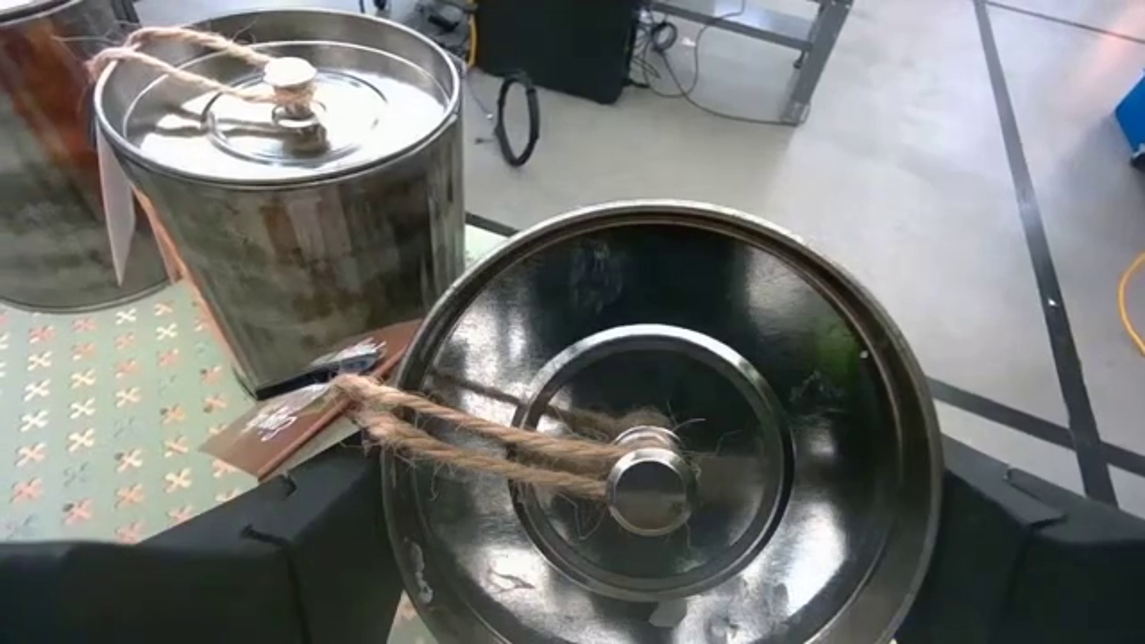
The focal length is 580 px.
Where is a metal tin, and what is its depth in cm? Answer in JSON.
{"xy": [308, 199], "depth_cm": 11.1}
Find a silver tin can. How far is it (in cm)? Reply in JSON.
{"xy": [58, 274], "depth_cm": 17.5}
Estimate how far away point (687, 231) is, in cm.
8.3
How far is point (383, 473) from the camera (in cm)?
8.0
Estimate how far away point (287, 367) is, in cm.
14.8
